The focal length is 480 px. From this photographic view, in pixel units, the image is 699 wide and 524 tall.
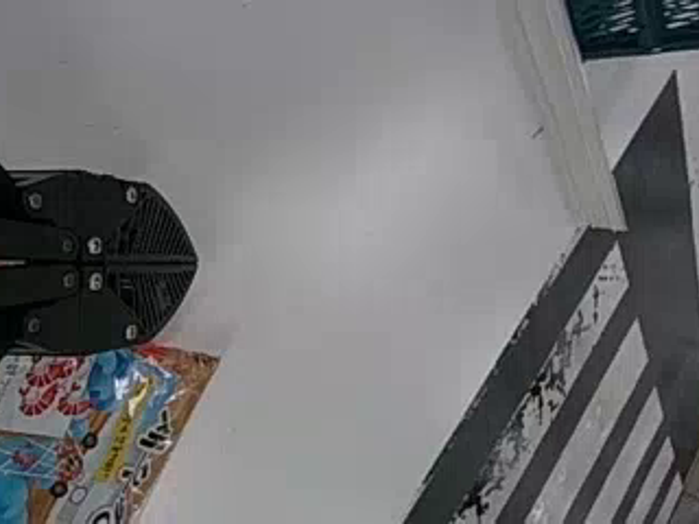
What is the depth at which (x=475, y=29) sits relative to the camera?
384 mm

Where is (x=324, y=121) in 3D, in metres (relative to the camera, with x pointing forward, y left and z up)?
(0.312, 0.017, 0.093)

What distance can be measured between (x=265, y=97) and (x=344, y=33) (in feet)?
0.229

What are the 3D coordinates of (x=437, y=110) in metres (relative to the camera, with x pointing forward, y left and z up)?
(0.376, -0.070, 0.120)

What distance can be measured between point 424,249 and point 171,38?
0.818ft

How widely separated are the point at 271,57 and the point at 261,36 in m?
0.013

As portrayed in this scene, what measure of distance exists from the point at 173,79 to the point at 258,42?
56mm

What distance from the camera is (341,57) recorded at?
0.306 metres

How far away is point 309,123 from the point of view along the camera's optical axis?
0.305 m

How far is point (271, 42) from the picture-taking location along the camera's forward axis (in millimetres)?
275

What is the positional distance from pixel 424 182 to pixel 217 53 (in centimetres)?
19.1

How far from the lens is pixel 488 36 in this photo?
0.395 m

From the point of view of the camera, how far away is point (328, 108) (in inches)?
12.24

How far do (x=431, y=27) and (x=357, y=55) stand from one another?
0.255ft

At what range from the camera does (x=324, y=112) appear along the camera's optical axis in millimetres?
310

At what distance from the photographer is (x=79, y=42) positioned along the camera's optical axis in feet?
0.705

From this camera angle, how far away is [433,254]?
41.2cm

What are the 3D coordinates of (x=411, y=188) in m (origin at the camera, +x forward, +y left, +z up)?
(0.378, -0.049, 0.058)
